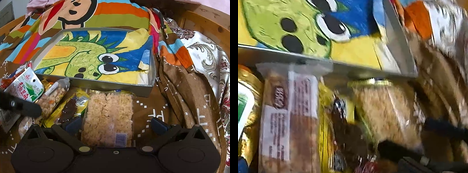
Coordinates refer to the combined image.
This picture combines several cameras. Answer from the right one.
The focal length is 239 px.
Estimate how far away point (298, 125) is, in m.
0.152
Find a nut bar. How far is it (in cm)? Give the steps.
Pixel: (290, 141)
Endpoints: (258, 146), (317, 145)
Span in pixels = √((317 − 258)² + (146 − 145)²) = 59 px
Physical span ≈ 3.7 cm
Distance from the camera = focal length × physical span ÷ span in pixels = 239 × 3.7 ÷ 59 = 15.0 cm
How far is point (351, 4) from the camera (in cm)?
31.5
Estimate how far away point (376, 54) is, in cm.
30.5
